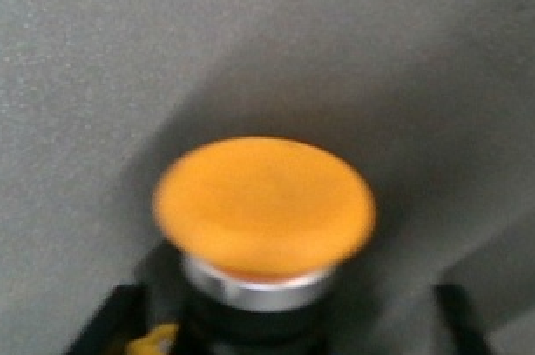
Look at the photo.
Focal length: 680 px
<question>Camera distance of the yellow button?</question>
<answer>In camera coordinates, the yellow button has a depth of 4.6 inches.</answer>
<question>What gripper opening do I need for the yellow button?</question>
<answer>A grasp on the yellow button requires a jaw opening of about 1.6 inches.</answer>
